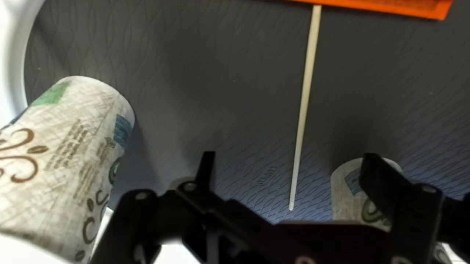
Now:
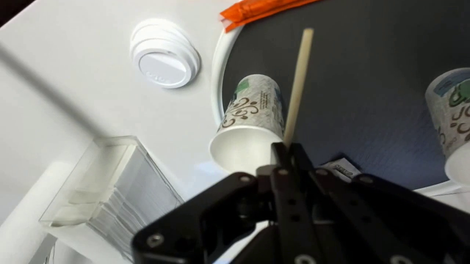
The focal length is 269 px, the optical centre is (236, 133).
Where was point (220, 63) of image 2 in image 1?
[9, 37]
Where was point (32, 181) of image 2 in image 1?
out of view
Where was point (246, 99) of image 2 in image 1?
[30, 133]
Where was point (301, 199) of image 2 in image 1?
on the gripper
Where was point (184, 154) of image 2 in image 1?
out of view
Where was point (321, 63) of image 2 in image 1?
[207, 97]
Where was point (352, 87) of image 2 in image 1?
[246, 143]
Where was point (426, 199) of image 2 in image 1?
on the gripper
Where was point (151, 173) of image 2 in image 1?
out of view
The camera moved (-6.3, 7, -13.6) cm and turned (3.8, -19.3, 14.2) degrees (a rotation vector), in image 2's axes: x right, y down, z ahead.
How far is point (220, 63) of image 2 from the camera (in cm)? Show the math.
In image 1: (9, 37)
Lens distortion: small
Without the rotation = (9, 37) rotated by (-3.8, 19.3, -14.2) degrees = (124, 109)
Parallax in x = 124 − 220 = -96 px
Pixels from centre = 124 − 236 = -112 px
Depth = (focal length × move right − pixels from centre × move ahead) / parallax = (269 × (-6.3) − (-112) × (-13.6)) / (-96) = (-1694.7 − 1523.2) / (-96) = -3217.9 / (-96) = 33.5 cm
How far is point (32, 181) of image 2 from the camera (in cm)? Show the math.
In image 1: out of view, so can't triangulate
Estimated depth ≈ 71.3 cm
